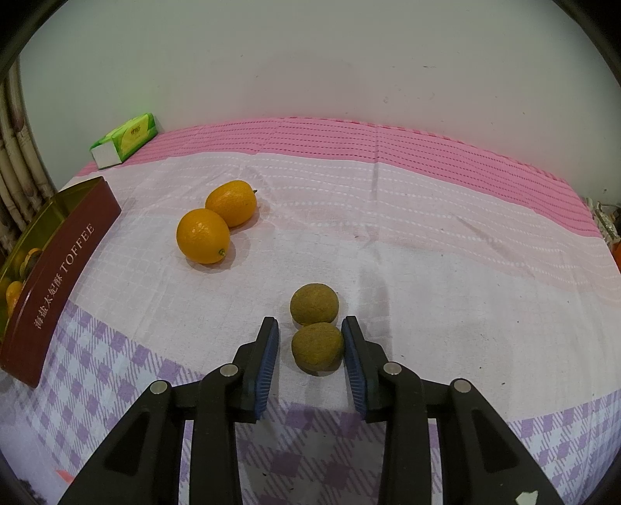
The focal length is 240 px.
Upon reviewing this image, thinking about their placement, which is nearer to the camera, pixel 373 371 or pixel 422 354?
pixel 373 371

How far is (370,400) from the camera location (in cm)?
6.6

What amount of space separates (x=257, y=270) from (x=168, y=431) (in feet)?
0.372

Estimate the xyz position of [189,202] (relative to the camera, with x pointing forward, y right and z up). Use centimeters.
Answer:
(20.7, -11.6, 5.9)

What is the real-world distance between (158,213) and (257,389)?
207 millimetres

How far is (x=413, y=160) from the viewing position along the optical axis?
9.98 inches

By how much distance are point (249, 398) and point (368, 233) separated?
0.137 m

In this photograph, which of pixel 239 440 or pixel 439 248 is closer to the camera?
pixel 239 440

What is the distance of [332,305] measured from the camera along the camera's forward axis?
0.121 metres

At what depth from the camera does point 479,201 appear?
0.204m

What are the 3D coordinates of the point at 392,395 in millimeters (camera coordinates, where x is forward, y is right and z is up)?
(67, 28, -44)

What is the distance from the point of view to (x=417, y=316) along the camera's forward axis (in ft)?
0.416

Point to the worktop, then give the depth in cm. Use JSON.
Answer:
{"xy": [446, 272], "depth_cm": 14.6}

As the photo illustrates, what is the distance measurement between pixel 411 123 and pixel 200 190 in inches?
12.92

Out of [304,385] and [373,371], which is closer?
[373,371]

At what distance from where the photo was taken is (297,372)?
4.37 inches

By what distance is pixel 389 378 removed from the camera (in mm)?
72

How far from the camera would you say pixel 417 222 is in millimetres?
179
